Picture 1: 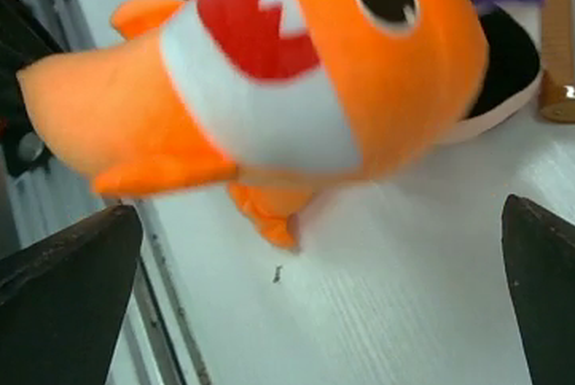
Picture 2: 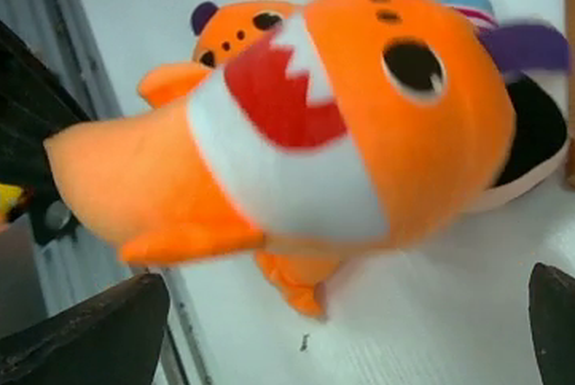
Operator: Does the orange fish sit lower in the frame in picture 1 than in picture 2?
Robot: No
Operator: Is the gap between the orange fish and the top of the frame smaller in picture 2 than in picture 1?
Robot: No
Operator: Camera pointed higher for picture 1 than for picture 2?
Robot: No
